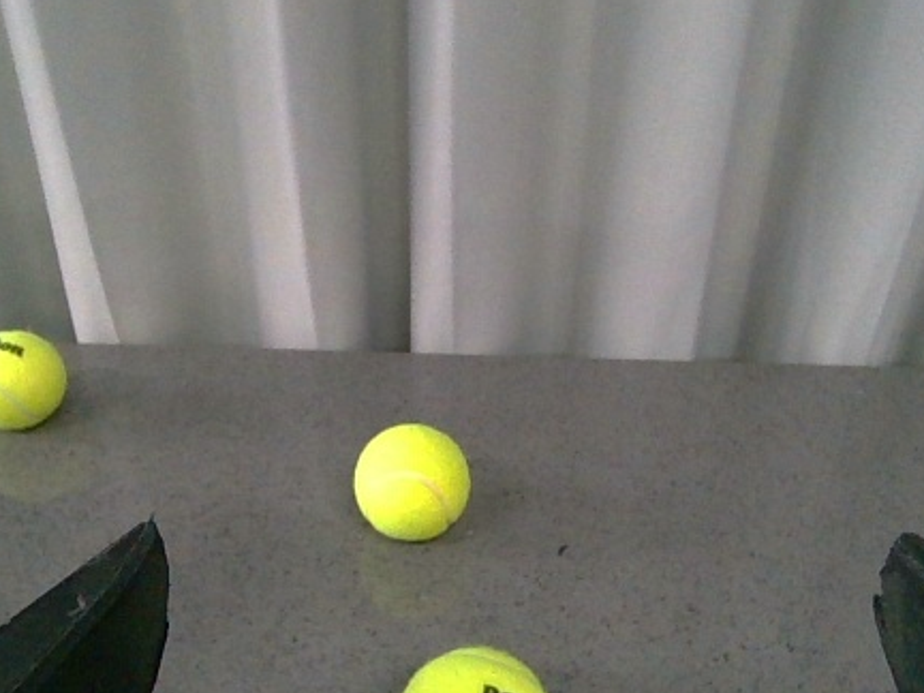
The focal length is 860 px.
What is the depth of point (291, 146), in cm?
60.5
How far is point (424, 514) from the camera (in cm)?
47.4
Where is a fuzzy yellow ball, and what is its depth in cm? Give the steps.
Pixel: (13, 377)
Edge pixels: (10, 332), (10, 428)
Size in the image = 428 − 332 = 96 px
Real size ≈ 6.6 cm
Distance from the camera = focal length × real size ÷ size in the image = 860 × 6.6 ÷ 96 = 59.1 cm
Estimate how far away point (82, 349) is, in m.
0.709
